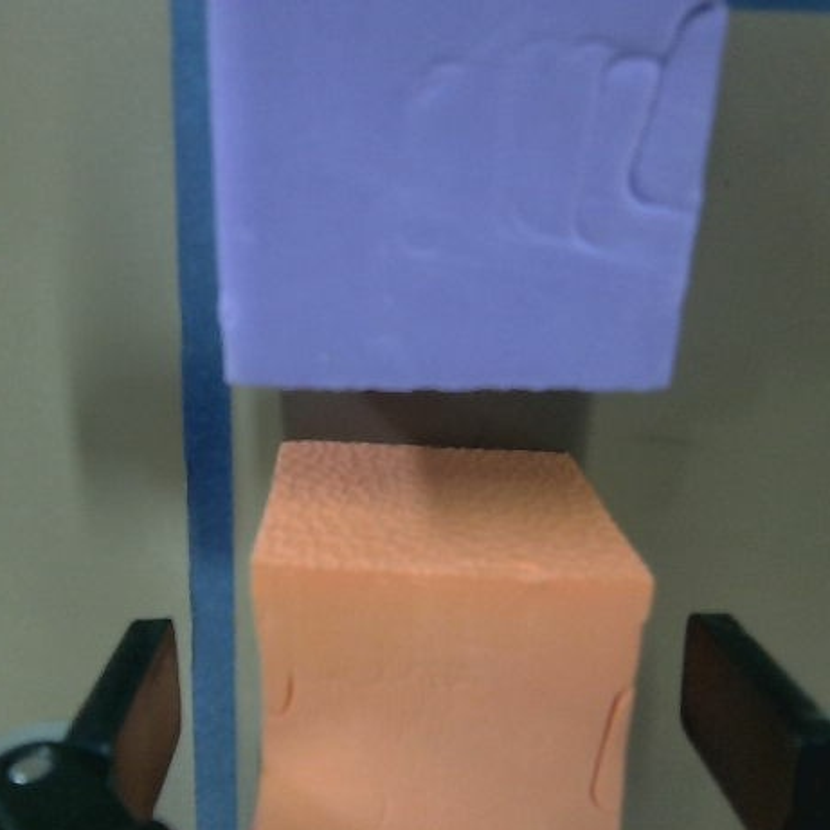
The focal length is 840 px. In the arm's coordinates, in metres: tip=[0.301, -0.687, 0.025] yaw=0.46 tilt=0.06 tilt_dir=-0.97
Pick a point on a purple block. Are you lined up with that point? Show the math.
Purple block: at (460, 180)
Going straight down, the gripper lands at: (430, 634)
Offset right in the picture ≈ 0.001 m
Offset up in the picture ≈ 0.082 m
Picture right, in the arm's axes = (cos(yaw), sin(yaw)) = (cos(0.46), sin(0.46)) = (0.896, 0.444)
Picture up, in the arm's axes = (-sin(yaw), cos(yaw)) = (-0.444, 0.896)
Move = offset right × picture right + offset up × picture up = 0.001 × (0.896, 0.444) + 0.082 × (-0.444, 0.896) = (-0.036, 0.074) m
Goal = tip + move = (0.301, -0.687) + (-0.036, 0.074) = (0.265, -0.613) m
Distance to move = √((-0.036)² + 0.074²) = 0.082 m
Lined up (within 0.02 m)? 0.082 ≥ 0.02, so no
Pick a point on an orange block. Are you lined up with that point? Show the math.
Orange block: at (452, 598)
Going straight down, the gripper lands at: (430, 634)
Offset right in the picture ≈ 0.002 m
Offset up in the picture ≈ 0.024 m
Picture right, in the arm's axes = (cos(yaw), sin(yaw)) = (cos(0.46), sin(0.46)) = (0.896, 0.444)
Picture up, in the arm's axes = (-sin(yaw), cos(yaw)) = (-0.444, 0.896)
Move = offset right × picture right + offset up × picture up = 0.002 × (0.896, 0.444) + 0.024 × (-0.444, 0.896) = (-0.009, 0.022) m
Goal = tip + move = (0.301, -0.687) + (-0.009, 0.022) = (0.292, -0.665) m
Distance to move = √((-0.009)² + 0.022²) = 0.024 m
Lined up (within 0.02 m)? 0.024 ≥ 0.02, so no
